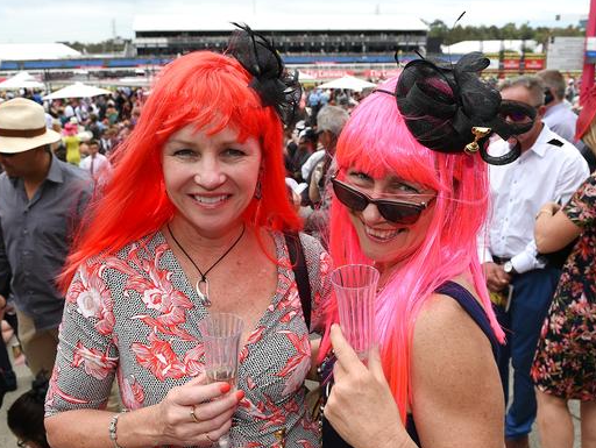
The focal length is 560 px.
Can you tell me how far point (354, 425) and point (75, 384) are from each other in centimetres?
74

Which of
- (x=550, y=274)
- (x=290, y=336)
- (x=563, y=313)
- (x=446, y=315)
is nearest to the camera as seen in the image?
(x=446, y=315)

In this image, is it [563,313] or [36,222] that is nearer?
[563,313]

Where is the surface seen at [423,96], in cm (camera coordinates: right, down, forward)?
(29, -30, 131)

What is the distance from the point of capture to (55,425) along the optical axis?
1.45 metres

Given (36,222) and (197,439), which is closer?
(197,439)

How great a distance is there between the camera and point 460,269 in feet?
4.38

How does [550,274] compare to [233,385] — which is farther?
[550,274]

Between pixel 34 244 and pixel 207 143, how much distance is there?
2401 millimetres

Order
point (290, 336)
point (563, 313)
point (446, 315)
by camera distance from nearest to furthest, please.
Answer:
point (446, 315), point (290, 336), point (563, 313)

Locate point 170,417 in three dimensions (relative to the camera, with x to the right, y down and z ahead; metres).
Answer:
(-0.29, 0.44, 1.25)

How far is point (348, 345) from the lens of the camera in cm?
117

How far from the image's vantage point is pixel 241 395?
50.2 inches

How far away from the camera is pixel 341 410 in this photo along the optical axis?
1.17 m

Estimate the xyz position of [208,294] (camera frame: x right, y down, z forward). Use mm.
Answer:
(-245, 196, 1538)

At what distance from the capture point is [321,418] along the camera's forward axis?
1.60 meters

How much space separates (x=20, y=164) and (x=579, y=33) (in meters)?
78.4

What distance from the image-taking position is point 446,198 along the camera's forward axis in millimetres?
1366

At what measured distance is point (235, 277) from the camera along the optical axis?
5.26 ft

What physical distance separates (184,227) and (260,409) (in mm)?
551

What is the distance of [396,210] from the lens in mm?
1351

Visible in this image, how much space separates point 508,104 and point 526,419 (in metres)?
2.59

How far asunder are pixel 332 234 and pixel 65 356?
805mm
